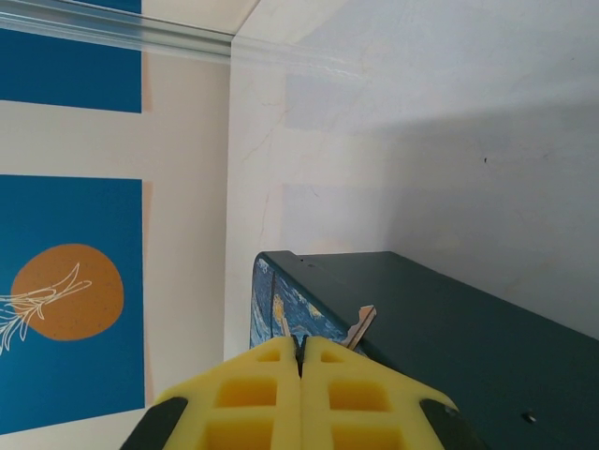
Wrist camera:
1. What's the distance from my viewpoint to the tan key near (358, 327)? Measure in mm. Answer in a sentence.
The z-distance from the camera to the tan key near (358, 327) is 103 millimetres.
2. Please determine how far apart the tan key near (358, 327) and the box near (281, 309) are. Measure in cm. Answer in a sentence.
Measured point to point, the tan key near (358, 327) and the box near (281, 309) are 4.9 centimetres apart.
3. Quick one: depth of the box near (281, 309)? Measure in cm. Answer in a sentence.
Seen from the camera, the box near (281, 309) lies at a depth of 14.6 centimetres.
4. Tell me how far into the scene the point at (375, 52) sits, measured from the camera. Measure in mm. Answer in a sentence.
Measured from the camera, the point at (375, 52) is 217 millimetres away.
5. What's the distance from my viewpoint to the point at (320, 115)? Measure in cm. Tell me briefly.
The point at (320, 115) is at a depth of 28.4 centimetres.
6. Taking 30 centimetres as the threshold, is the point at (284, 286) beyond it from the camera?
No.
